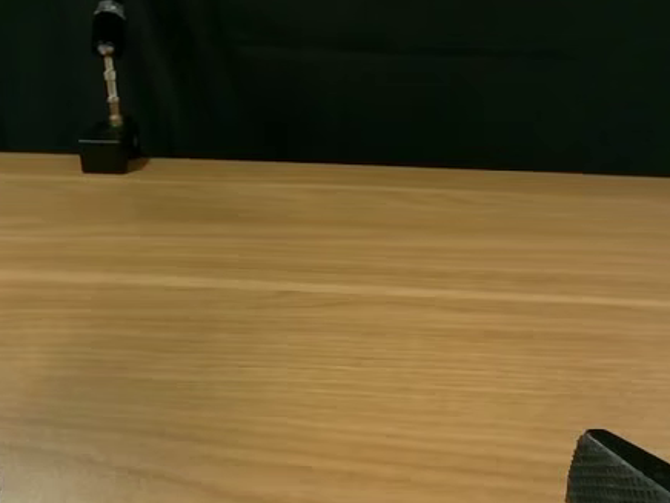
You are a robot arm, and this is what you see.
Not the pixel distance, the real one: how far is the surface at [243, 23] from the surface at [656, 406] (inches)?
20.7 inches.
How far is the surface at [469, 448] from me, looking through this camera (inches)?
12.0 inches.
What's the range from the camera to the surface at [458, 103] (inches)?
26.6 inches.
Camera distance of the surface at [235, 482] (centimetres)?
27.7 centimetres.
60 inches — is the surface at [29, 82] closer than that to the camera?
Yes.
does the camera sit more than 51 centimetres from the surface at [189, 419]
No.
